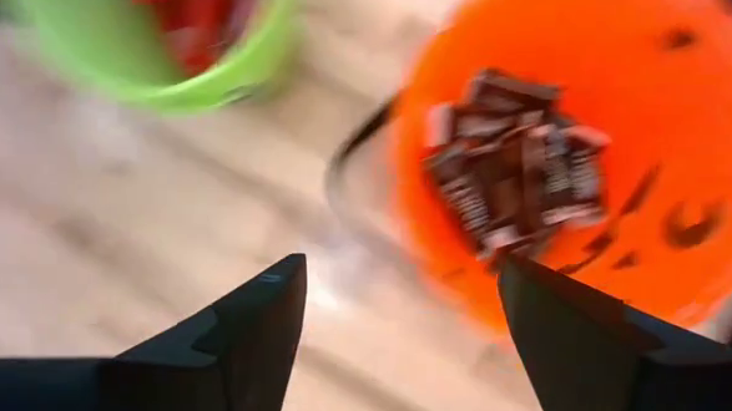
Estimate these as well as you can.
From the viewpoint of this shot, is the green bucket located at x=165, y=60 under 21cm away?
No

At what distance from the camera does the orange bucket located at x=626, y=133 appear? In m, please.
0.262m

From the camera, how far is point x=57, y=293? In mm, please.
341mm

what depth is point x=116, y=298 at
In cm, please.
33.7cm

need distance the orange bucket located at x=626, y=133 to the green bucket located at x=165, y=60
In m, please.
0.329m

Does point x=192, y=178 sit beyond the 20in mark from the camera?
No

